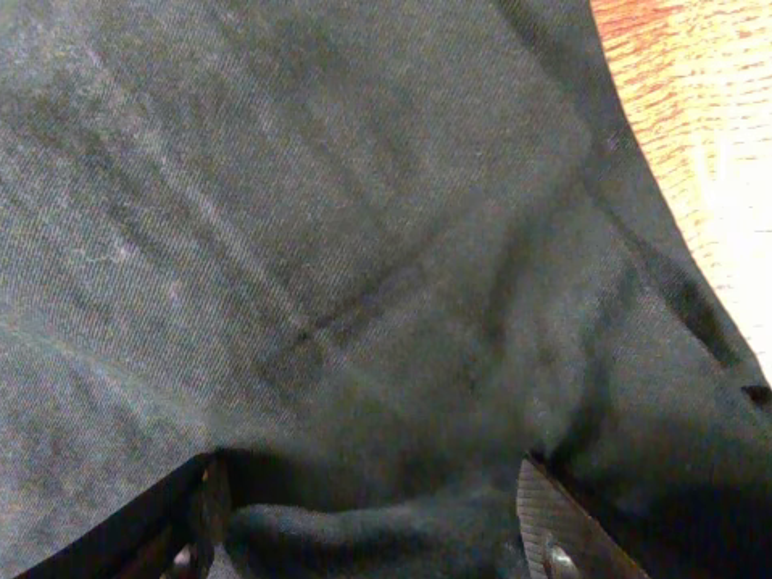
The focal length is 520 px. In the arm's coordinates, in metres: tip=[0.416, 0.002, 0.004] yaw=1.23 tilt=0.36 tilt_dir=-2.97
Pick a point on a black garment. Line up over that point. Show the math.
Black garment: pixel (269, 231)
Going straight down, the gripper lands at: (374, 477)
Offset right in the image ≈ -0.018 m
Offset up in the image ≈ 0.046 m
Image right, in the arm's axes = (cos(yaw), sin(yaw)) = (cos(1.23), sin(1.23)) = (0.334, 0.942)
Image up, in the arm's axes = (-sin(yaw), cos(yaw)) = (-0.942, 0.334)
Move = offset right * image right + offset up * image up = -0.018 * (0.334, 0.942) + 0.046 * (-0.942, 0.334) = (-0.049, -0.002) m
Goal = tip + move = (0.416, 0.002) + (-0.049, -0.002) = (0.367, 0.000) m
Length of the move = sqrt((-0.049)^2 + (-0.002)^2) = 0.049 m
Lined up already (within 0.02 m)? 0.049 >= 0.02, so no
